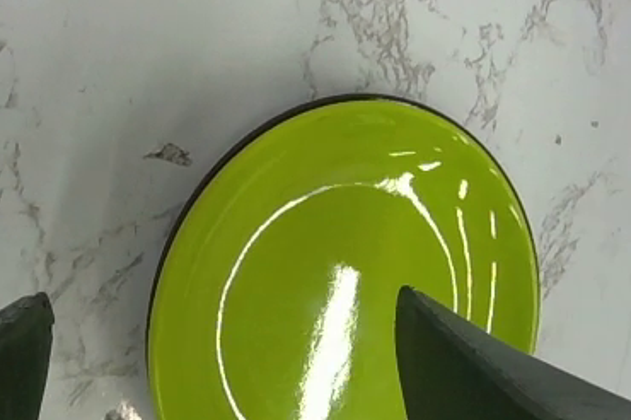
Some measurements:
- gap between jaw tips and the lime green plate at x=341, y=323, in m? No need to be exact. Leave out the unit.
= 0.11
